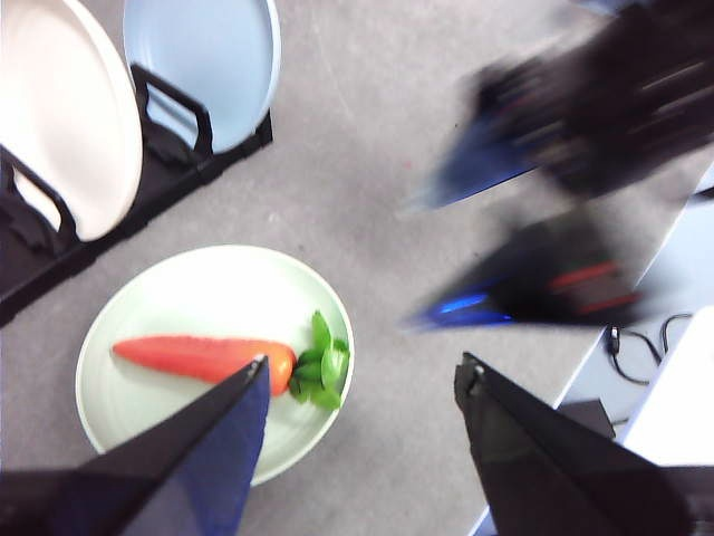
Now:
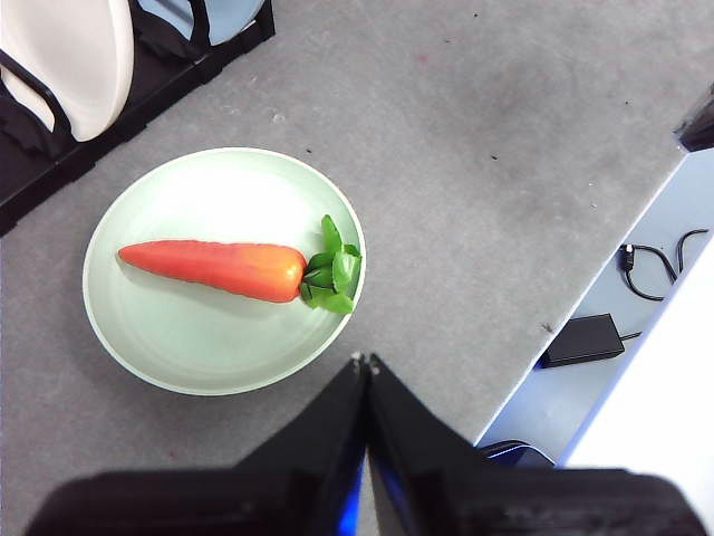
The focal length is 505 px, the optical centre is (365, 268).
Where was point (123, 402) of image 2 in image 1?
hidden
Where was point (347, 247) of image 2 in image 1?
[336, 343]
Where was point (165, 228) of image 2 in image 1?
[160, 323]
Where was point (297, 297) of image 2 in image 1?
[286, 392]
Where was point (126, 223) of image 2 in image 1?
[122, 318]
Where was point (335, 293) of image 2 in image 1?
[323, 388]
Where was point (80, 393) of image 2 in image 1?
hidden
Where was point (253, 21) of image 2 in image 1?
[254, 133]
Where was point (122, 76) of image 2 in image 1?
[130, 183]
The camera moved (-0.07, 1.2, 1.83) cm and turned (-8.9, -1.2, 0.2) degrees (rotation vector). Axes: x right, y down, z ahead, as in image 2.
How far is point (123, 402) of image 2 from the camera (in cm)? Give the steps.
In image 1: hidden, so can't triangulate
Depth ≈ 35.0 cm
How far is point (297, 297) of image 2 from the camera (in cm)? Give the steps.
In image 1: (286, 392)
Lens distortion: small
With the camera's turn undone = (286, 392) rotated by (8.9, 1.2, -0.2) degrees = (299, 311)
Parallax in y = 311 − 297 = 14 px
Pixels from centre = 311 − 268 = 43 px
Depth = (focal length × move down − pixels from centre × move ahead) / parallax = (505 × 1.2 − 43 × 1.83) / 14 = (606 − 78.69) / 14 = 527.31 / 14 = 37.7 cm
